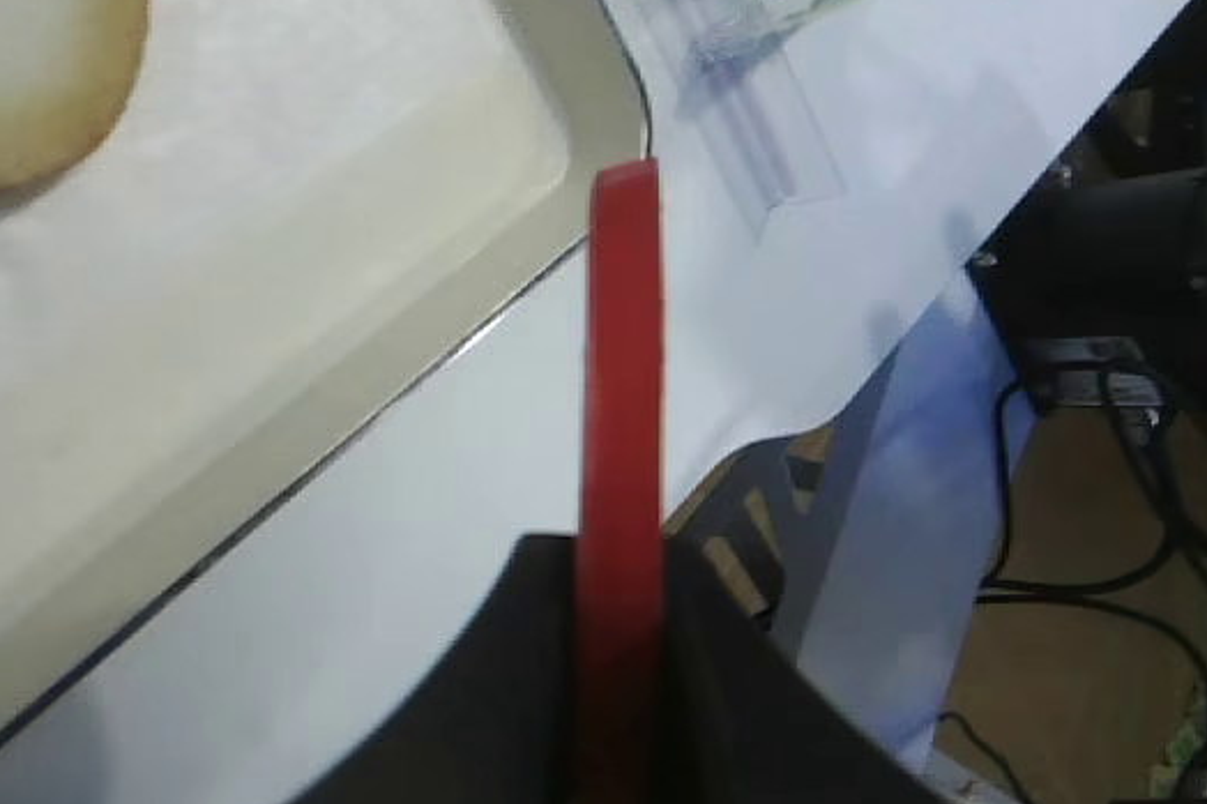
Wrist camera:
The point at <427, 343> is 1.9 cm above the table.
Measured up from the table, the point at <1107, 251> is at 3.0 cm.
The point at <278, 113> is 0.0 cm above the table.
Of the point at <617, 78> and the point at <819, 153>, the point at <617, 78> is higher.
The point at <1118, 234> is 3.4 cm above the table.
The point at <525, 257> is 1.6 cm above the table.
